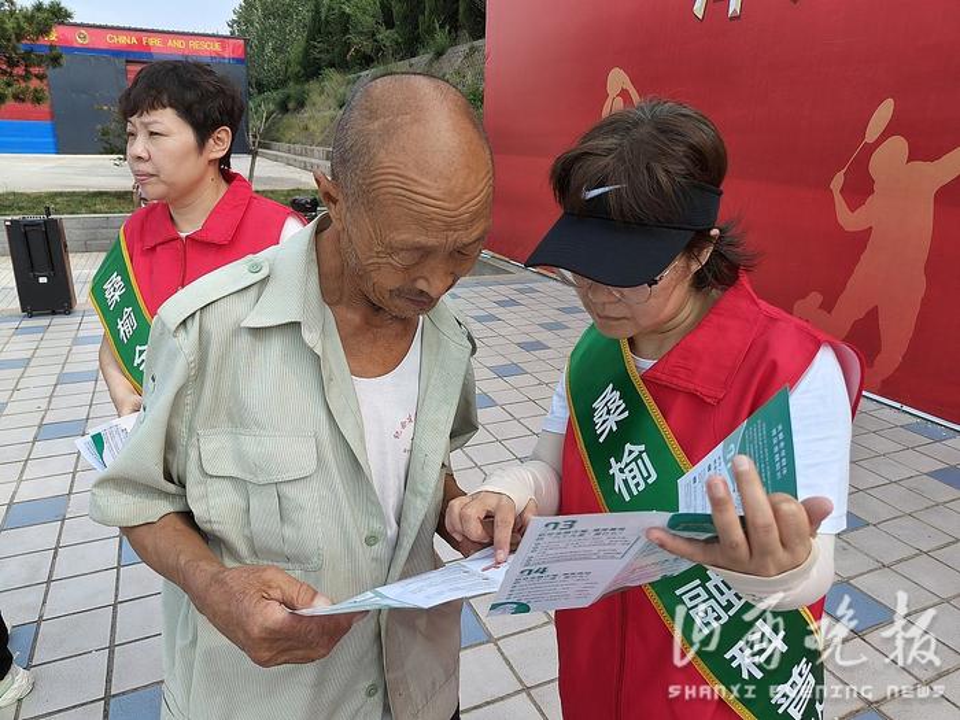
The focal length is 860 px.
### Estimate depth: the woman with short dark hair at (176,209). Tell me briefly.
161.0 cm.

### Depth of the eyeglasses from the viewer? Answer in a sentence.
That's 106.3 cm.

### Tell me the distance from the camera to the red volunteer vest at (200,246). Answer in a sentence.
The camera is 157.6 cm from the red volunteer vest at (200,246).

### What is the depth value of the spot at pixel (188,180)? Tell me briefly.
Roughly 157.6 cm from the viewpoint.

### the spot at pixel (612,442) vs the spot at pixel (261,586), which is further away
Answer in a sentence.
The farther one is the spot at pixel (612,442).

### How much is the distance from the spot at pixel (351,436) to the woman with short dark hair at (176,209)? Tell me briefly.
Looks like 85.4 cm.

